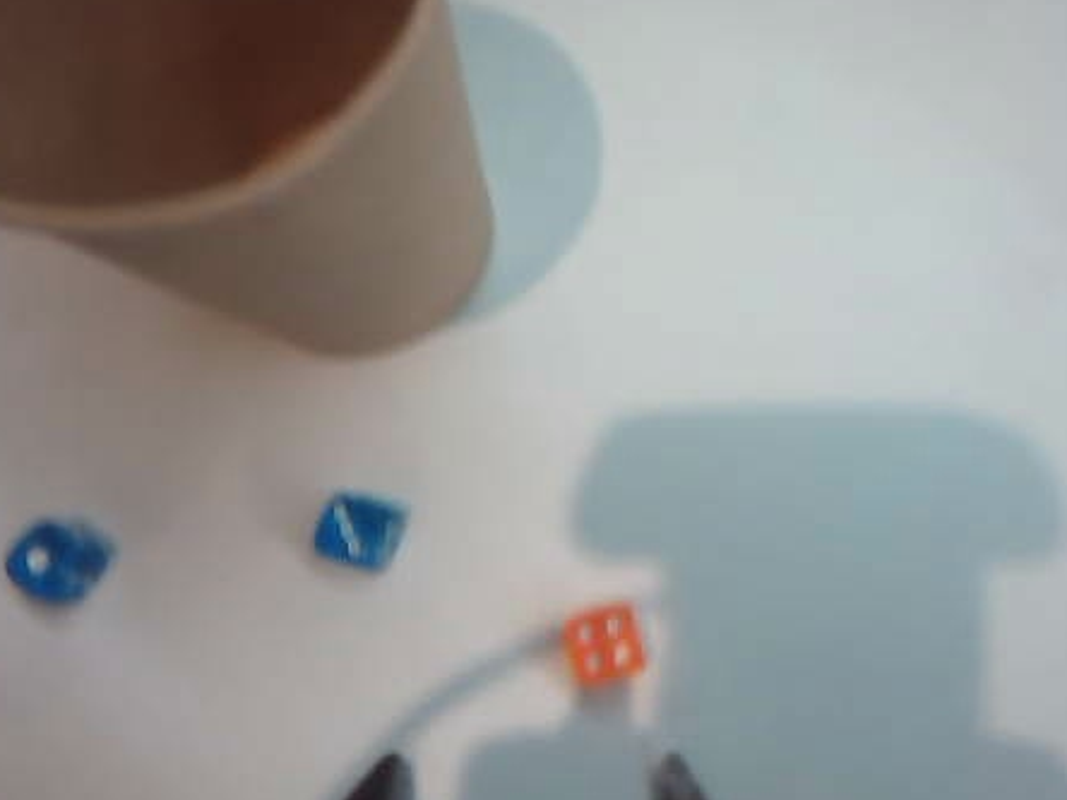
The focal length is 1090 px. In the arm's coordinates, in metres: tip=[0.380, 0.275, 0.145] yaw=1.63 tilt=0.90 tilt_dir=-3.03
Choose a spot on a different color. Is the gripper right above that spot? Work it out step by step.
Different color: pixel (606, 649)
Going straight down, the gripper lands at: (622, 742)
Gap right in the picture: about -0.002 m
Gap up in the picture: about 0.015 m
Picture right, in the arm's axes = (cos(yaw), sin(yaw)) = (cos(1.63), sin(1.63)) = (-0.059, 0.998)
Picture up, in the arm's axes = (-sin(yaw), cos(yaw)) = (-0.998, -0.059)
Move = gap right * picture right + gap up * picture up = -0.002 * (-0.059, 0.998) + 0.015 * (-0.998, -0.059) = (-0.015, -0.003) m
Target = tip + move = (0.380, 0.275) + (-0.015, -0.003) = (0.365, 0.272) m
Distance to move = sqrt((-0.015)^2 + (-0.003)^2) = 0.015 m
Lined up (within 0.02 m)? 0.015 < 0.02, so yes
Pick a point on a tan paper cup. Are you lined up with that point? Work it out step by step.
Tan paper cup: pixel (191, 68)
Going straight down, the gripper lands at: (622, 742)
Gap right in the picture: about -0.077 m
Gap up in the picture: about 0.111 m
Picture right, in the arm's axes = (cos(yaw), sin(yaw)) = (cos(1.63), sin(1.63)) = (-0.059, 0.998)
Picture up, in the arm's axes = (-sin(yaw), cos(yaw)) = (-0.998, -0.059)
Move = gap right * picture right + gap up * picture up = -0.077 * (-0.059, 0.998) + 0.111 * (-0.998, -0.059) = (-0.106, -0.083) m
Target = tip + move = (0.380, 0.275) + (-0.106, -0.083) = (0.274, 0.192) m
Distance to move = sqrt((-0.106)^2 + (-0.083)^2) = 0.135 m
Lined up (within 0.02 m)? 0.135 >= 0.02, so no
